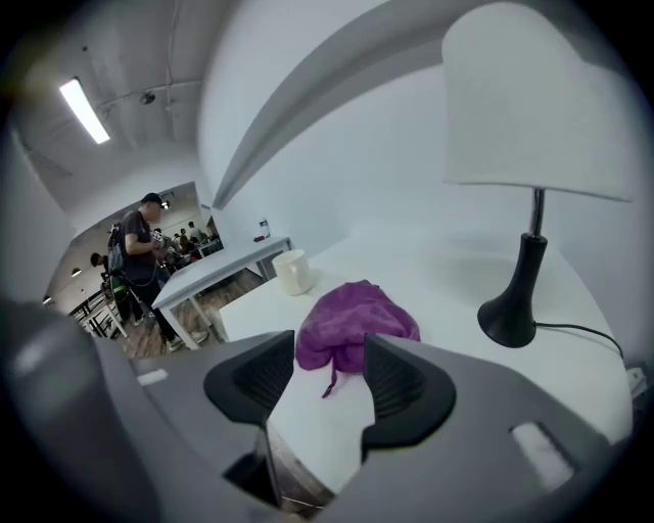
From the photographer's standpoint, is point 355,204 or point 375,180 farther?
point 355,204

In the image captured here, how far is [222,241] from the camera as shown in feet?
9.276

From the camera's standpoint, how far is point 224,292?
2184 millimetres

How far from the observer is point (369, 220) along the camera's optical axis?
597mm

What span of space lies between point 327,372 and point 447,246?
1.504ft

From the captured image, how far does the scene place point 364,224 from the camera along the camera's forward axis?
622mm

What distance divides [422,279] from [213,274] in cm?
102.6

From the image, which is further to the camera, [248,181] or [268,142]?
[248,181]

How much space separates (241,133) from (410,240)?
3.823 ft

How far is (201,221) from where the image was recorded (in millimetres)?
2971

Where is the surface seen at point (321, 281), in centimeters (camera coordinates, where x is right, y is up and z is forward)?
(-2.3, -6.1, 40.0)

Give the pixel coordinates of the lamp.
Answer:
[530, 111]

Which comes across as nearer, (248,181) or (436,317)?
(436,317)

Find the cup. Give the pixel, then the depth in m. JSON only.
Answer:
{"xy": [292, 271], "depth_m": 0.323}

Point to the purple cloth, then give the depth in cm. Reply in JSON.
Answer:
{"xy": [352, 317], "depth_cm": 21.8}

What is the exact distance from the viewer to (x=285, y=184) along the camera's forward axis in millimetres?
874

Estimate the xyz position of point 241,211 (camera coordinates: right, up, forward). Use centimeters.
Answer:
(-105.3, 55.1, 164.2)

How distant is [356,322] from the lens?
8.12 inches

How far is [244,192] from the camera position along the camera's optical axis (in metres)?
1.383

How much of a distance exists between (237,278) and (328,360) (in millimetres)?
2999
